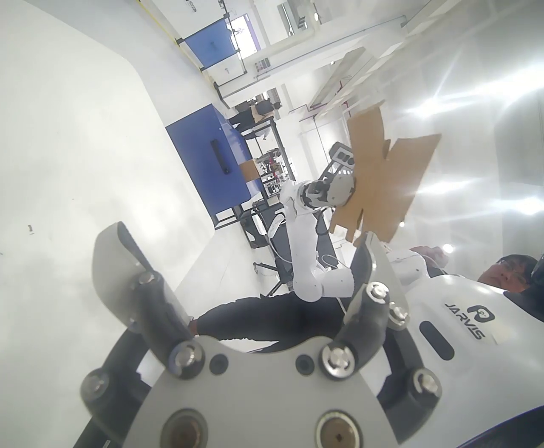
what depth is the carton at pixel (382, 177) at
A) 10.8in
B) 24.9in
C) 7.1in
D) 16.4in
A
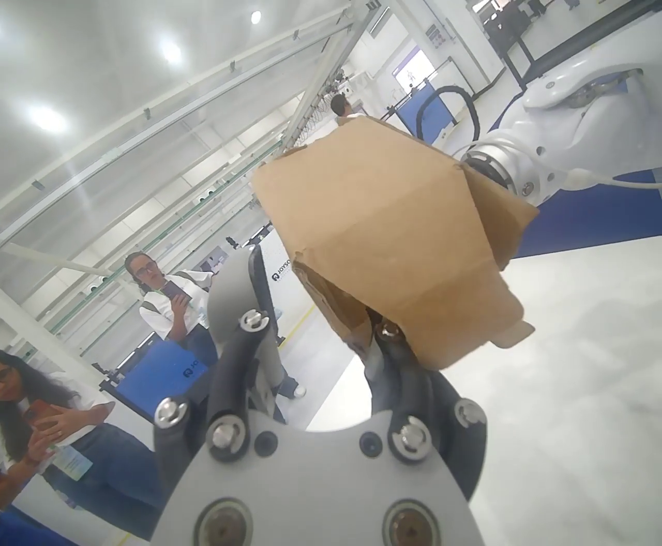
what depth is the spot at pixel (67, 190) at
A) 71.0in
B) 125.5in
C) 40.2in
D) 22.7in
B
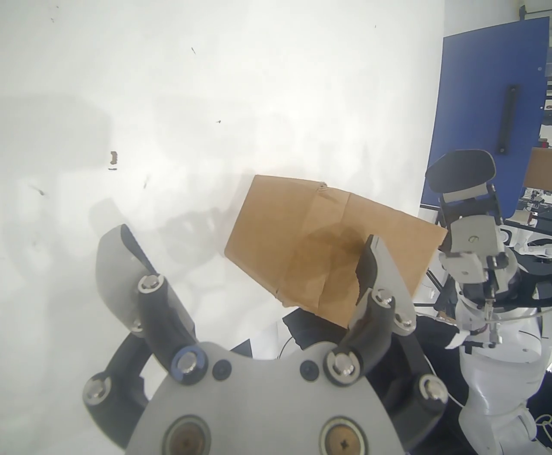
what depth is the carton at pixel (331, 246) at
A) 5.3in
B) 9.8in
A
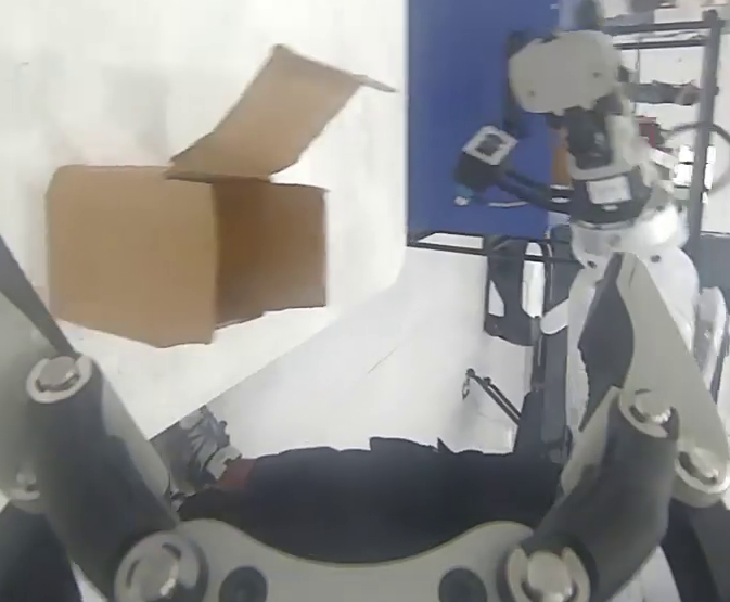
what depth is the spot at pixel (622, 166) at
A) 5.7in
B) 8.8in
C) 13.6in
C
